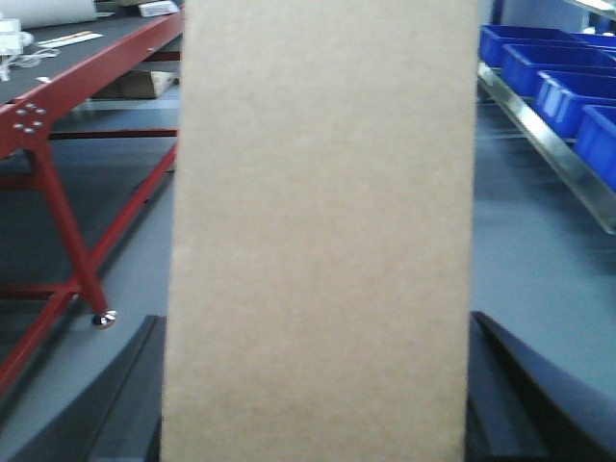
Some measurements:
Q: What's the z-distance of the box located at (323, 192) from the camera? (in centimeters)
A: 7.5
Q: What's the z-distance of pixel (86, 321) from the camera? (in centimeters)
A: 152.2
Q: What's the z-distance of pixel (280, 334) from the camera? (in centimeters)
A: 7.5
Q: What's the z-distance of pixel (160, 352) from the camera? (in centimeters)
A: 9.2
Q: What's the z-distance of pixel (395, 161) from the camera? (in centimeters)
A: 7.5
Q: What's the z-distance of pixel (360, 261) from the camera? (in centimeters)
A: 7.5
